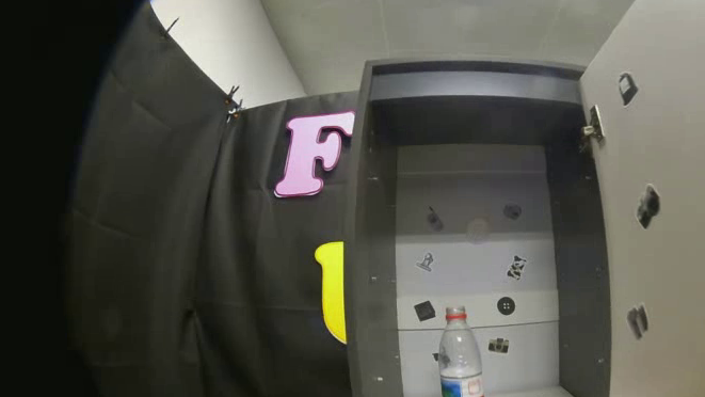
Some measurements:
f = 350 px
[request] Tell me how far into the scene the spot at pixel (297, 278) sits, measured from the camera. Measure in centimeters.
[reply] Approx. 96.4 cm.
[request] In this picture, how far from the camera is the spot at pixel (582, 41) (centimeters)?
[reply] Approx. 197.6 cm.
[request] How far is the spot at pixel (299, 54) from me, looking through this camera (centimeters)?
[reply] Approx. 285.7 cm.
[request] Range to the spot at pixel (633, 66) (centimeters)?
[reply] Approx. 28.3 cm.
[request] checking depth order, the spot at pixel (685, 219) or the spot at pixel (305, 102) nearer the camera?
[reply] The spot at pixel (685, 219).
[request] How far apart are the spot at pixel (299, 54) and the spot at pixel (582, 41) in real space, point to point (centimeters)?
[reply] Approx. 239.1 cm.
